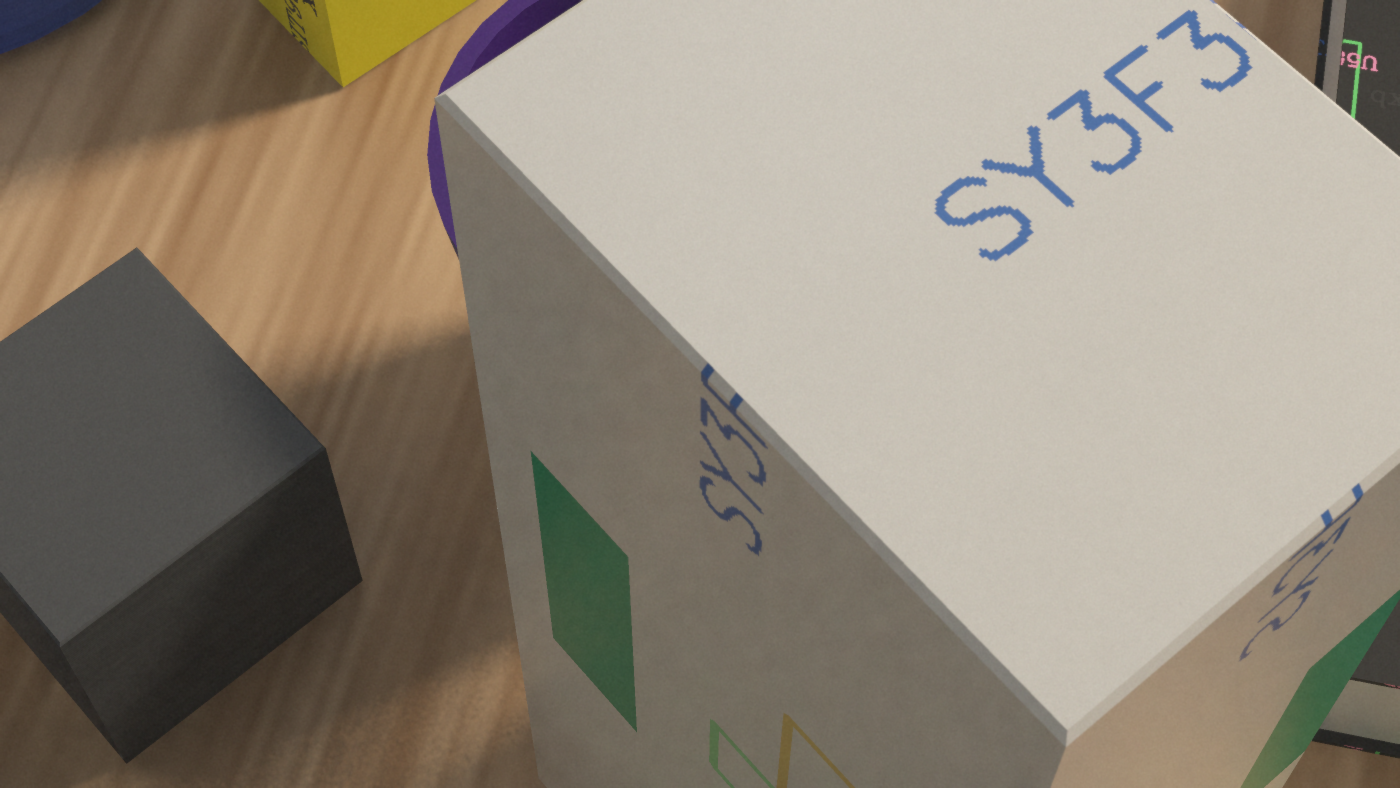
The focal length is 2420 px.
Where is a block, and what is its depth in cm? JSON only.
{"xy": [155, 505], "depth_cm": 35.0}
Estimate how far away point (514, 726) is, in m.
0.384
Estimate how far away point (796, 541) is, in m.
0.214
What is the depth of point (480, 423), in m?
0.410
